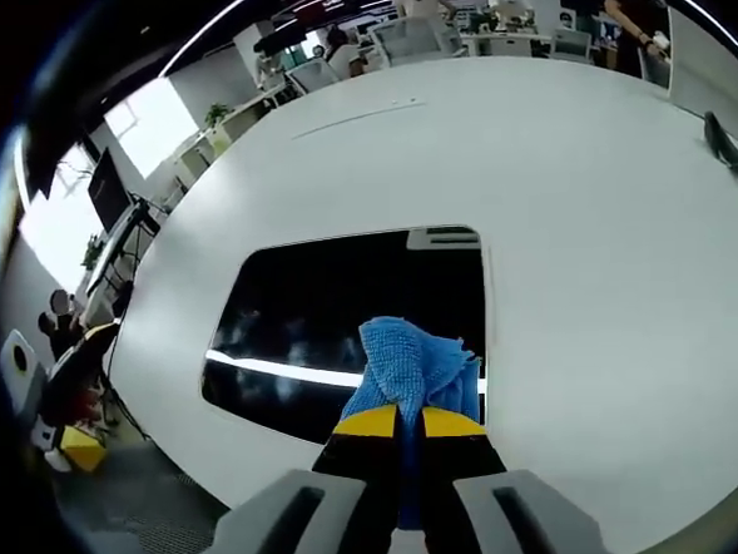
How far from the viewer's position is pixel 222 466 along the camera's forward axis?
14.1 centimetres

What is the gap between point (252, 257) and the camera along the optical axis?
0.26m

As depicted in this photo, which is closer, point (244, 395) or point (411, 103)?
point (244, 395)

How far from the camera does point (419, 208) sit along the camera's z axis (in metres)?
0.22

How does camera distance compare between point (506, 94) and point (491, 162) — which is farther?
point (506, 94)

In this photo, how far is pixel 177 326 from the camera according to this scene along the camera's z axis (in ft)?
0.86

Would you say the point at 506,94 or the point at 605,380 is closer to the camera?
the point at 605,380

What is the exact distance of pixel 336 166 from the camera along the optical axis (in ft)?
1.08

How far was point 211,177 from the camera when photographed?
0.64 metres

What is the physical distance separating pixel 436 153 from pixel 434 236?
139 mm

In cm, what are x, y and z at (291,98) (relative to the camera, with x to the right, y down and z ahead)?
(-124.0, -271.3, 321.8)

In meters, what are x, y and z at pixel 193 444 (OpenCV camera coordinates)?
(-0.161, 0.144, 0.160)

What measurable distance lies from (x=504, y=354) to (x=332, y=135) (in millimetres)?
436

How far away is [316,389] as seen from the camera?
15.1cm

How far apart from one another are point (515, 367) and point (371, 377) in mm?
79

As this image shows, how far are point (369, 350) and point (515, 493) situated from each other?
0.09m

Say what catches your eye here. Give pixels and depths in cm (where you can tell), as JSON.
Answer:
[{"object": "dark rectangular mirror", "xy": [342, 321]}, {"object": "blue cleaning cloth", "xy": [415, 371], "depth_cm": 10.5}]

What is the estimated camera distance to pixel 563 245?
150mm
